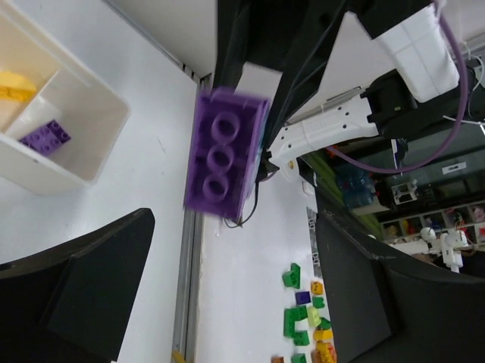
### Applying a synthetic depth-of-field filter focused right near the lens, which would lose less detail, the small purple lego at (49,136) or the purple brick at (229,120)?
the purple brick

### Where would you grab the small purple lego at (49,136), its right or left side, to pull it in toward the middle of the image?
right

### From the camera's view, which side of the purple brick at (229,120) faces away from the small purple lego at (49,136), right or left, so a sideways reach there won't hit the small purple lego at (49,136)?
right

